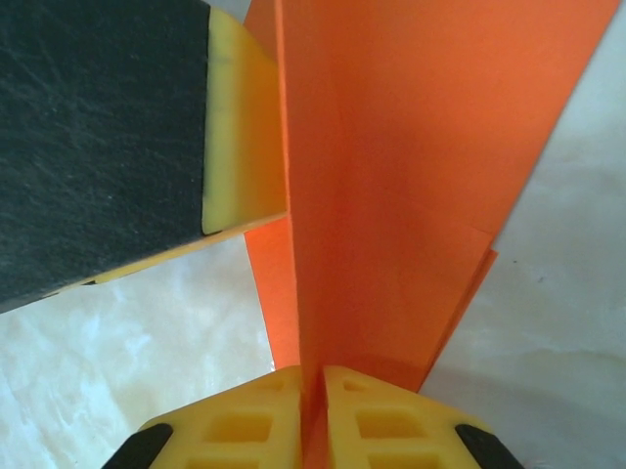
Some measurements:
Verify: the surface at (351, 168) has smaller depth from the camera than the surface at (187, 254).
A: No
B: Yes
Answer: B
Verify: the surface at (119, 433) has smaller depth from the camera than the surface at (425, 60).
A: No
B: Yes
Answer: A
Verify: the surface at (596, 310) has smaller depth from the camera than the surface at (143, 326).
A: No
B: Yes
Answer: B
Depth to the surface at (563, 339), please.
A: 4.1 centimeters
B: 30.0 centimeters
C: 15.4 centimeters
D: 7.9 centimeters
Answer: D
